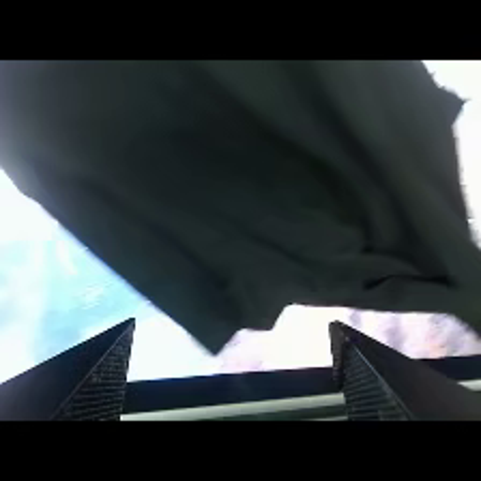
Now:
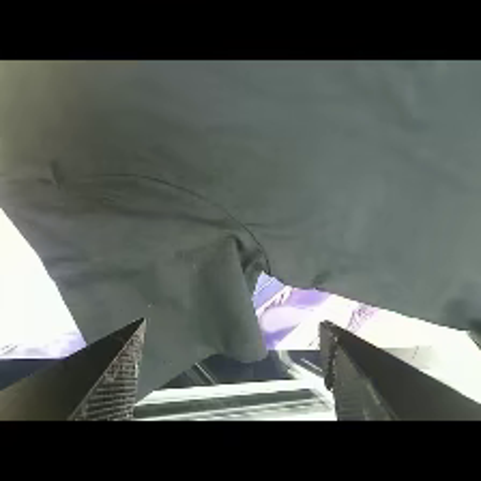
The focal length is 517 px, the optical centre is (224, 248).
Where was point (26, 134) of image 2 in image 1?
out of view
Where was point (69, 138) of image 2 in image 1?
out of view
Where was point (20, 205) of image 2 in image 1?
out of view
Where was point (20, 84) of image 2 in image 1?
out of view
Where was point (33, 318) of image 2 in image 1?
out of view
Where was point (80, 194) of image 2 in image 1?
out of view
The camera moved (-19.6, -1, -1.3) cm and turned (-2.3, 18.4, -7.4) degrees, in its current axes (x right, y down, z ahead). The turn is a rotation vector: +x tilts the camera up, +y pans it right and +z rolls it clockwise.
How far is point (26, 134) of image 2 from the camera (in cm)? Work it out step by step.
In image 1: out of view, so can't triangulate
Depth by eye ≈ 29.6 cm
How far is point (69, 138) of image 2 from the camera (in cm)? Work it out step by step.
In image 1: out of view, so can't triangulate
Depth by eye ≈ 31.0 cm
